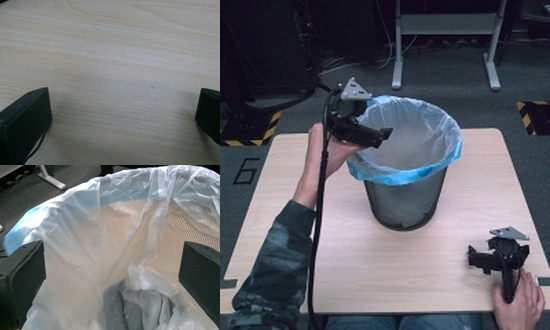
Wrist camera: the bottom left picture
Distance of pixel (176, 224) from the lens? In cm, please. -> 26.9cm
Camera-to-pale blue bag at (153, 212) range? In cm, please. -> 26.0cm
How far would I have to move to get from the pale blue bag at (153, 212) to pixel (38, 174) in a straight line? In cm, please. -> 215.2cm
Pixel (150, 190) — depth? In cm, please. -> 24.0cm
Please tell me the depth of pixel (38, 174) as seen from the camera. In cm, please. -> 203.1cm
